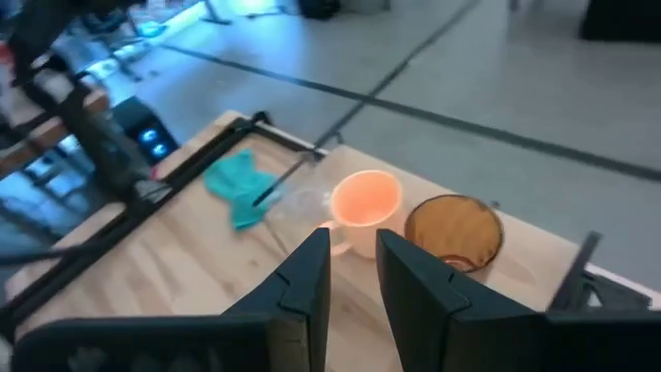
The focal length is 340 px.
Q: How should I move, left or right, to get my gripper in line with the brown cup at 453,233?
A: right
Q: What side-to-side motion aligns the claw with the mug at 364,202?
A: right by 3.4 centimetres
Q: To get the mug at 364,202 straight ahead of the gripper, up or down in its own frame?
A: down
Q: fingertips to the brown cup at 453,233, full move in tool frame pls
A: right by 11.7 centimetres, then down by 10.9 centimetres, then forward by 20.9 centimetres
